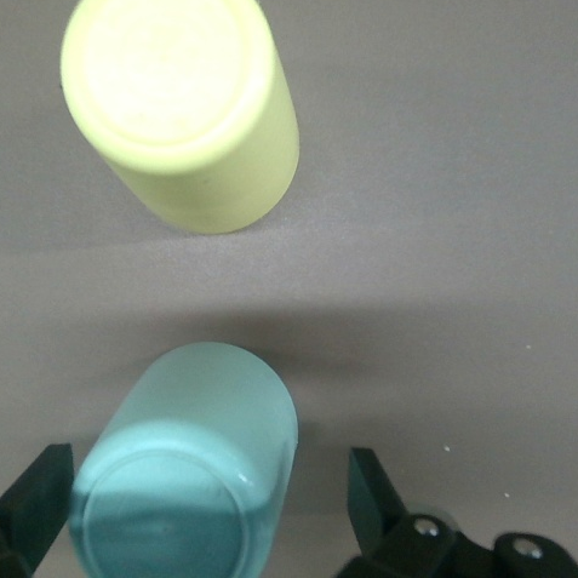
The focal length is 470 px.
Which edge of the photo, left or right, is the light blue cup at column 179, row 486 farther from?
Right.
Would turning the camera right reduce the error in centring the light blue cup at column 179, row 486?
No.
